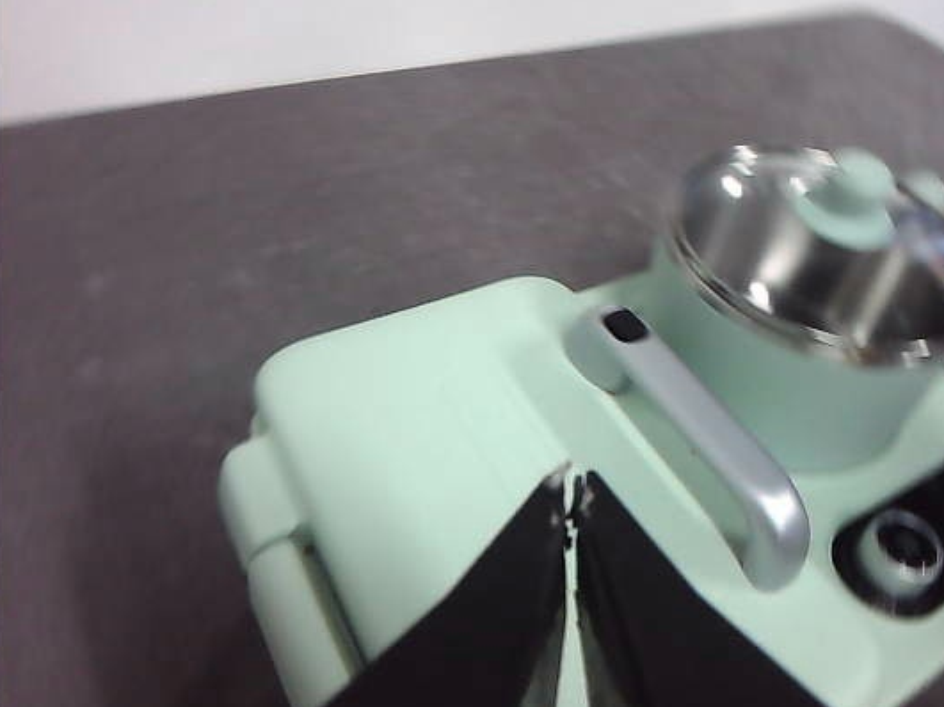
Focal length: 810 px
how far ahead along the gripper direction is the lid near (840,256)
Report lengths in centimetres. Just the number.
Answer: 25.8
Are the gripper and the lid near (840,256) aligned to within 5 centimetres? Reply YES or NO.
Answer: NO
